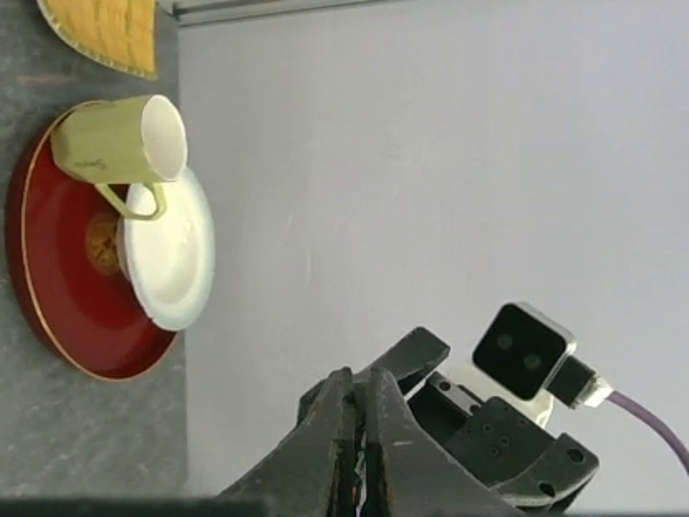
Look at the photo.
Is the pale yellow mug at (x=121, y=141)'s width under 9 centimetres?

no

What depth does the camera see the white plate at (x=166, y=252) at? Answer in cm.

around 80.7 centimetres

What's the distance between the white plate at (x=166, y=252) and the pale yellow mug at (x=121, y=141)? Answer in cm.

around 22.4 centimetres

